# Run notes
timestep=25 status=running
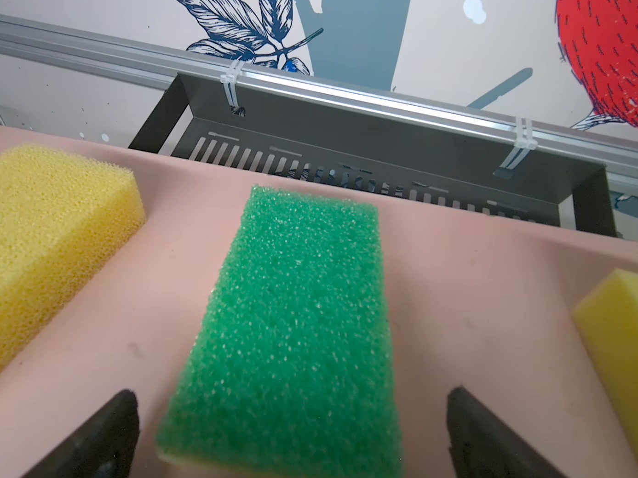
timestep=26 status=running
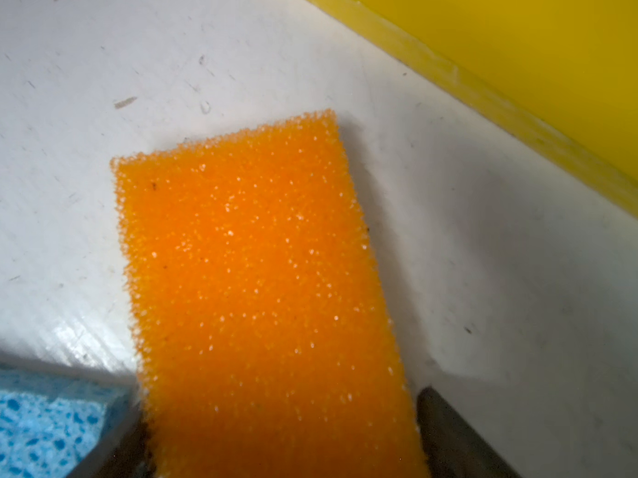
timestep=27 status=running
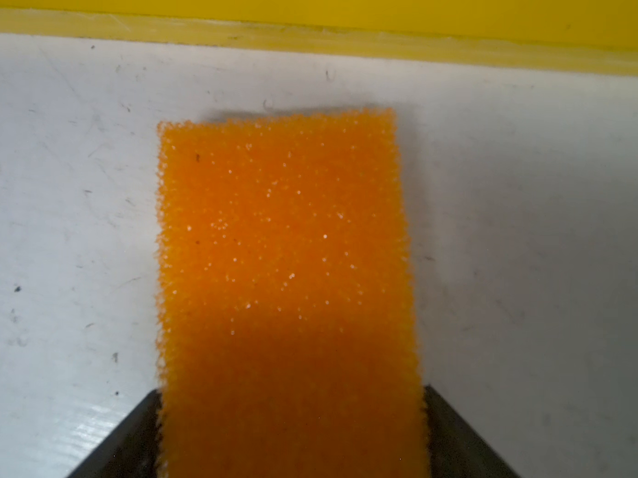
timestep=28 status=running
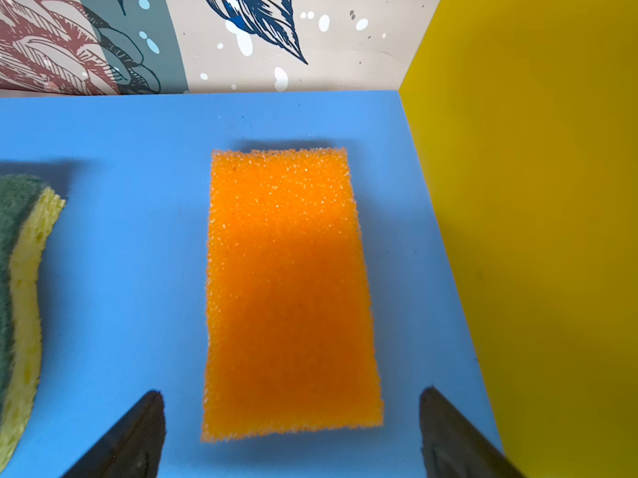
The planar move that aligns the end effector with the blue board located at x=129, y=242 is 7.8 centimeters to the left and 1.3 centimeters up.
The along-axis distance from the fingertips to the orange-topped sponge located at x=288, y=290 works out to 4.2 centimeters.
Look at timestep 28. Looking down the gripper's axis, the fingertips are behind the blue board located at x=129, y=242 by 7.2 centimeters.
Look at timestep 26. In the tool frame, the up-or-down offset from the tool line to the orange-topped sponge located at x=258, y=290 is 3.5 centimeters up.
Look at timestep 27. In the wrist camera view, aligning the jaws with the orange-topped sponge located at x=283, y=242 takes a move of 0.2 centimeters to the left and 4.4 centimeters up.
